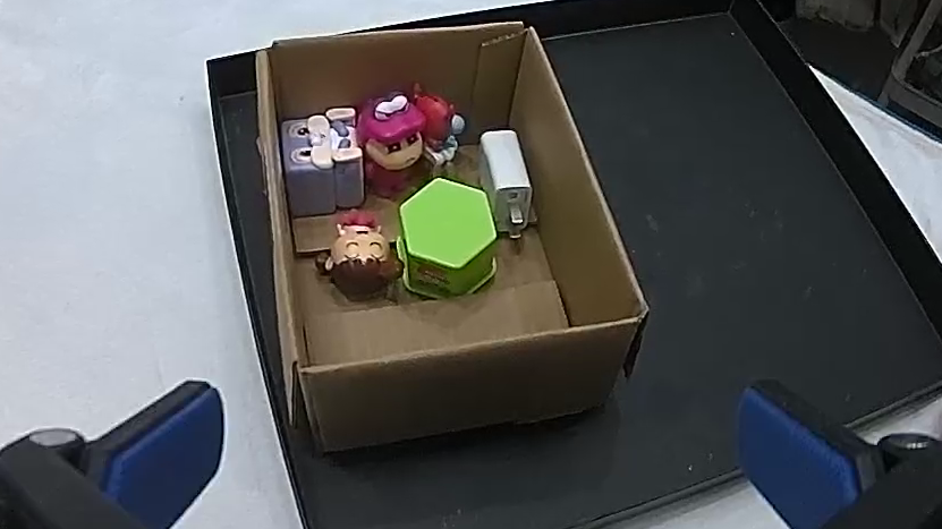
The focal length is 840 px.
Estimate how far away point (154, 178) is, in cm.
50.6
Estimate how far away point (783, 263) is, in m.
0.512
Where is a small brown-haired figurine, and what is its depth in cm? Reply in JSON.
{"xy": [363, 257], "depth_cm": 44.0}
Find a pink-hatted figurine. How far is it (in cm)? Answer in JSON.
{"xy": [393, 141], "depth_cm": 45.7}
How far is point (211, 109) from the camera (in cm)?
54.9
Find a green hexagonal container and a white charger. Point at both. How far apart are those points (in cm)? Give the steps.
Green hexagonal container: at (448, 235), depth ≈ 42.9 cm
White charger: at (510, 172), depth ≈ 46.9 cm
Difference across the image ≈ 4.6 cm
Depth difference = 46.9 - 42.9 = 4.0 cm
Total distance = √(difference across the image² + depth difference²) = √(4.6² + 4.0²) = 6.1 cm
